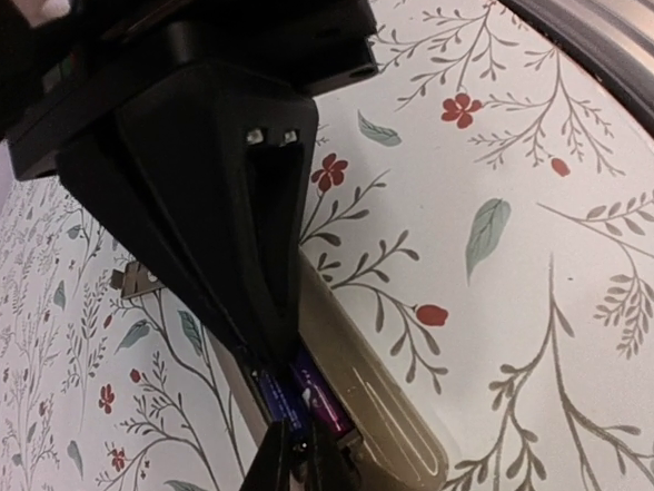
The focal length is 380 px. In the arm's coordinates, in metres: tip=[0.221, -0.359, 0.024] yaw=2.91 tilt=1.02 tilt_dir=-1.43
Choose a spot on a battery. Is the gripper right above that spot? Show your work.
Battery: pixel (317, 393)
Going straight down, the gripper lands at: (340, 432)
Error right in the image ~ 0.002 m
Error up in the image ~ 0.013 m
Image right, in the arm's axes = (cos(yaw), sin(yaw)) = (cos(2.91), sin(2.91)) = (-0.973, 0.230)
Image up, in the arm's axes = (-sin(yaw), cos(yaw)) = (-0.230, -0.973)
Move = error right * image right + error up * image up = 0.002 * (-0.973, 0.230) + 0.013 * (-0.230, -0.973) = (-0.005, -0.012) m
Target = tip + move = (0.221, -0.359) + (-0.005, -0.012) = (0.216, -0.371) m
Distance to move = sqrt((-0.005)**2 + (-0.012)**2) = 0.013 m
Lined up (within 0.02 m)? 0.013 < 0.02, so yes
